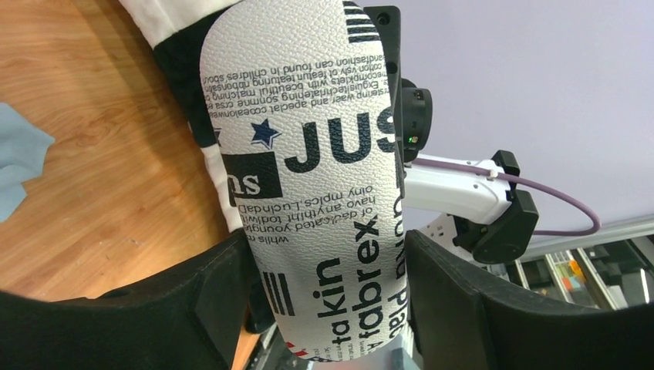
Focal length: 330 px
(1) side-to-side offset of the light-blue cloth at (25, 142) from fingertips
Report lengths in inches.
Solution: left by 11.7 inches
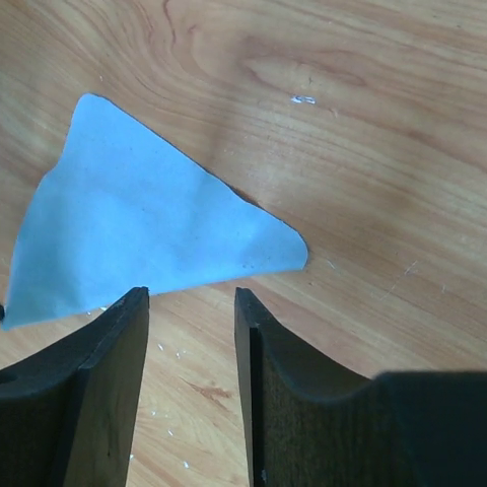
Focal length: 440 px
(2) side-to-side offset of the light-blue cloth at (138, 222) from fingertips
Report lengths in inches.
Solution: left by 1.1 inches
